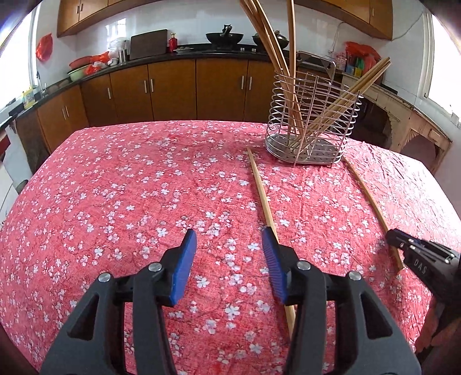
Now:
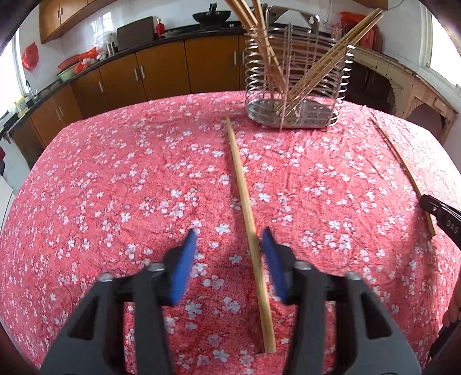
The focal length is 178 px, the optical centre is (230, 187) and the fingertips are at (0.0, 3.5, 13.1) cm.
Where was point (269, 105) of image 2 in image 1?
[284, 141]
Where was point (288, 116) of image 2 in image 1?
[301, 153]
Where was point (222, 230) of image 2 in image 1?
[253, 247]
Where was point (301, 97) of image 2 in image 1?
[314, 137]
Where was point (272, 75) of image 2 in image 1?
[294, 118]
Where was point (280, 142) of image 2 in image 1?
[294, 177]
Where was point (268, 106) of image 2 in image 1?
[283, 142]
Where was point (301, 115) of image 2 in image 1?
[311, 153]
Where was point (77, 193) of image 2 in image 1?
[102, 203]
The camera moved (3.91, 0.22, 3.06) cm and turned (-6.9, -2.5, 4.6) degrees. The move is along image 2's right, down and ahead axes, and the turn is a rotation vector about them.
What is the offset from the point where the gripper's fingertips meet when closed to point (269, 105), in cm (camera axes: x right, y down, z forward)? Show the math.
Same point in image 1: (284, 141)
Lens distortion: small
Without the rotation = (284, 141) rotated by (6.9, 2.5, -4.6) degrees = (290, 112)
Disparity in x = 290 − 269 = 21 px
Pixels from centre = 290 − 230 = 60 px
Depth = (focal length × move right − pixels from centre × move ahead) / disparity = (178 × 3.91 − 60 × 3.06) / 21 = (695.98 − 183.6) / 21 = 512.38 / 21 = 24.4 cm
Right of the camera ≈ 5.9 cm
Down from the camera ≈ -12.4 cm
Offset = (right, down, depth) − fingertips = (5.9, -12.4, 24.4) − (0.0, 3.5, 13.1) = (5.9, -15.9, 11.3) cm
Between the fingers? no
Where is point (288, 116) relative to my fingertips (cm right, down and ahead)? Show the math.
Same point in image 1: (301, 153)
Lens distortion: small
Without the rotation = (301, 153) rotated by (6.9, 2.5, -4.6) degrees = (309, 123)
Disparity in x = 309 − 288 = 21 px
Pixels from centre = 309 − 230 = 79 px
Depth = (focal length × move right − pixels from centre × move ahead) / disparity = (178 × 3.91 − 79 × 3.06) / 21 = (695.98 − 241.74) / 21 = 454.24 / 21 = 21.6 cm
Right of the camera ≈ 7.8 cm
Down from the camera ≈ -9.5 cm
Offset = (right, down, depth) − fingertips = (7.8, -9.5, 21.6) − (0.0, 3.5, 13.1) = (7.8, -13.0, 8.5) cm
Between the fingers? no
